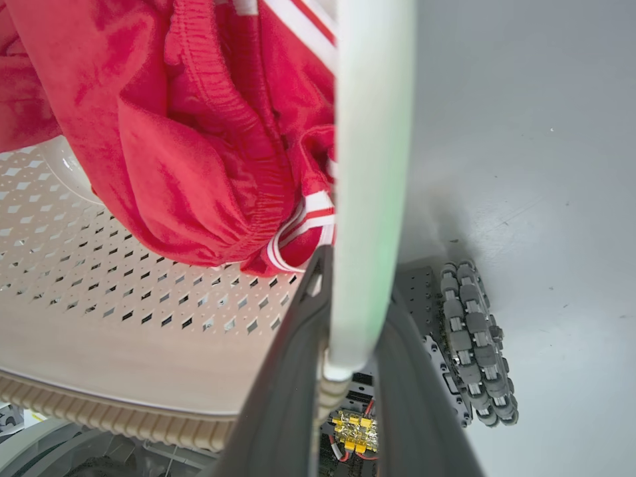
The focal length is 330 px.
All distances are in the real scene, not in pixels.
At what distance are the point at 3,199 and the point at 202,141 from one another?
0.183 m

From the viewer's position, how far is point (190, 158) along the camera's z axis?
15.8 centimetres

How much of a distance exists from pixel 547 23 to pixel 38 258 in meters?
0.501

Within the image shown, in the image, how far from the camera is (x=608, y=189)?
0.389 metres

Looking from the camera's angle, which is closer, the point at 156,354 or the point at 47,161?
the point at 156,354

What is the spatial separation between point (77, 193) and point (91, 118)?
0.104m

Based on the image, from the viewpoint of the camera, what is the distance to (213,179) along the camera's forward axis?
0.161 m

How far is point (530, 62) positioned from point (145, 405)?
0.456 meters

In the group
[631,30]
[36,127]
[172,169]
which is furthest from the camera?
[631,30]

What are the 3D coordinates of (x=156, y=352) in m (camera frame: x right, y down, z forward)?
(-0.086, 0.060, 0.179)

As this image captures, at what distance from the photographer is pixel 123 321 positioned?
0.648 ft

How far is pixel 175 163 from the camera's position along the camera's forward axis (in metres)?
0.162

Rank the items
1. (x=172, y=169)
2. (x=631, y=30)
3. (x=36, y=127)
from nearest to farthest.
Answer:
(x=172, y=169)
(x=36, y=127)
(x=631, y=30)

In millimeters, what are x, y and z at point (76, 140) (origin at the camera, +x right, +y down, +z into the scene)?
(-136, -56, 190)

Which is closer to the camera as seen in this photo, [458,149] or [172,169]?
[172,169]

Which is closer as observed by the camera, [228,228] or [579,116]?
[228,228]

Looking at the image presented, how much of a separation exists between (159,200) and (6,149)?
0.142m

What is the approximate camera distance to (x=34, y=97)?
0.217 m

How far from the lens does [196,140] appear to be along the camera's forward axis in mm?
160

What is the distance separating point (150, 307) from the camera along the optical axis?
20.3cm

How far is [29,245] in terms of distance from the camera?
0.230 m

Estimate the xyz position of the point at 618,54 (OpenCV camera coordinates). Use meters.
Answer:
(0.321, -0.197, 0.314)

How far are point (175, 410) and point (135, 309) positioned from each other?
8.0 centimetres
